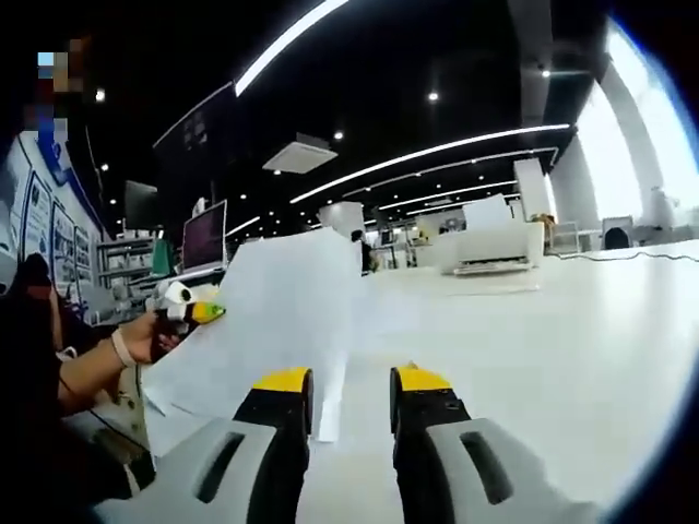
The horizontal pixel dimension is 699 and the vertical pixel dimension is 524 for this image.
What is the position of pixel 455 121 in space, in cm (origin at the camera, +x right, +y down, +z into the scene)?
(177.5, -242.0, 301.3)

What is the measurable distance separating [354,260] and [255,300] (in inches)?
5.28

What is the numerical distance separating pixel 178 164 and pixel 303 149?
2657mm

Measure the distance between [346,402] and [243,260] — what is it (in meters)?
0.257

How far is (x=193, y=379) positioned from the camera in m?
0.212

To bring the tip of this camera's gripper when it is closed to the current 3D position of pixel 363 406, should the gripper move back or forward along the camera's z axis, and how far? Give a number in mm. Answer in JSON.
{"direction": "forward", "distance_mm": 40}

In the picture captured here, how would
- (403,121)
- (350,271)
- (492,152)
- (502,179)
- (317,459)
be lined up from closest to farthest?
(317,459), (350,271), (403,121), (492,152), (502,179)

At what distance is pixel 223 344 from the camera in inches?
9.18

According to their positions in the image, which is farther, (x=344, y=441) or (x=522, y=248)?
(x=522, y=248)

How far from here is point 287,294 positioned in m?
0.257

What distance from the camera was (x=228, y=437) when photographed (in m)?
0.048

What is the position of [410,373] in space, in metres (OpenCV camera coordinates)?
(0.028, 0.050, 0.096)

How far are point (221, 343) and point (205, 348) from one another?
2.9 cm

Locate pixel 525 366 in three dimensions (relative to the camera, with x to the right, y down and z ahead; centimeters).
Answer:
(16.8, 9.6, 15.7)

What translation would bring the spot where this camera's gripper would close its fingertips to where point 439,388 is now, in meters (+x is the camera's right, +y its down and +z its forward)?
(0.026, -0.004, -0.046)

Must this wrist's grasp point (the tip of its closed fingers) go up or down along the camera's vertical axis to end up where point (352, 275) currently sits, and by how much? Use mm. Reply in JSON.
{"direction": "up", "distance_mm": 44}

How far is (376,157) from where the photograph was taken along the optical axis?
4230 millimetres

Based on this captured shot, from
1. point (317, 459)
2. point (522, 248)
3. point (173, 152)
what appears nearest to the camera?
point (317, 459)

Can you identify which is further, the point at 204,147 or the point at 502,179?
the point at 502,179

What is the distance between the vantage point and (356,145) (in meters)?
3.727

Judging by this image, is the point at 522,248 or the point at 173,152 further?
the point at 173,152

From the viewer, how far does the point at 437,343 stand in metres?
0.268

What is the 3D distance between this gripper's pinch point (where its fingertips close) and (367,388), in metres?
0.093

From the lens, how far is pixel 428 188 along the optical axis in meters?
5.228

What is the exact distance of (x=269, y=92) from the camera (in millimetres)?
2036

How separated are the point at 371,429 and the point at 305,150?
356.1 centimetres

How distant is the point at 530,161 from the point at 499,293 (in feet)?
18.981
